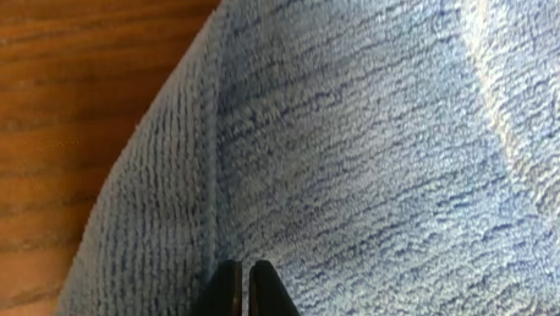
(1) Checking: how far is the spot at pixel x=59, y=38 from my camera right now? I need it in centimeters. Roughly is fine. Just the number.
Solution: 10
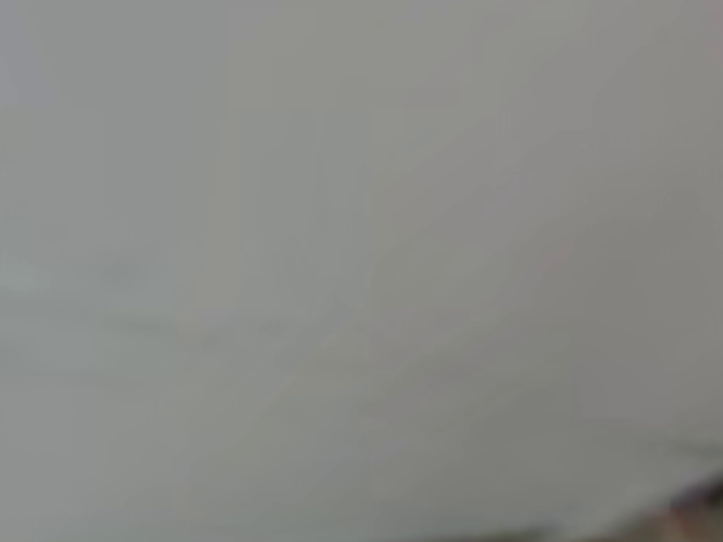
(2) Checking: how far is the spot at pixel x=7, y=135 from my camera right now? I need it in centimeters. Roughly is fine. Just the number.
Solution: 20
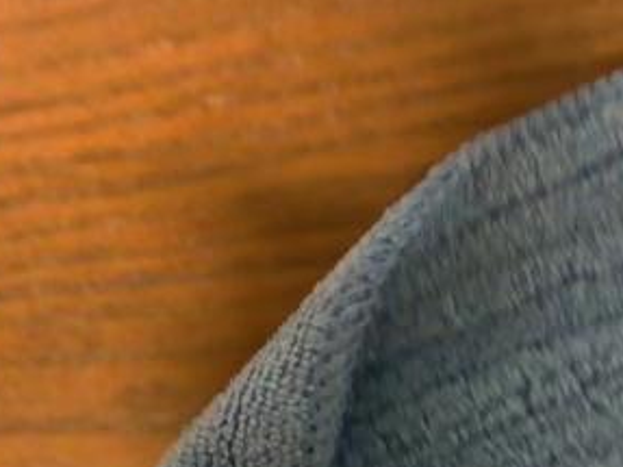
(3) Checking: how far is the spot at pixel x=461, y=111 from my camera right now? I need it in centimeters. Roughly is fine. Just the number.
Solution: 11
